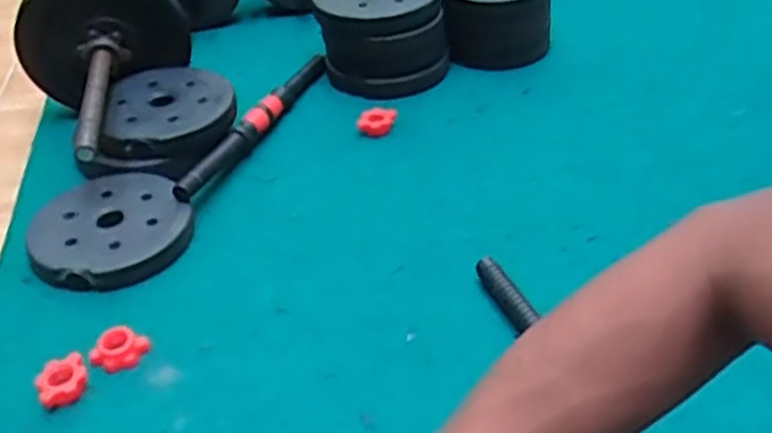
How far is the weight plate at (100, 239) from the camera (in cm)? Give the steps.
Edge pixels: (26, 251), (193, 209)
Physical span ~ 19.5 cm
Span in pixels = sqrt((193 - 26)**2 + (251 - 209)**2) = 172 px
Focal length ~ 780 px
Distance from the camera = focal length * physical span / span in pixels = 780 * 19.5 / 172 = 88.4 cm
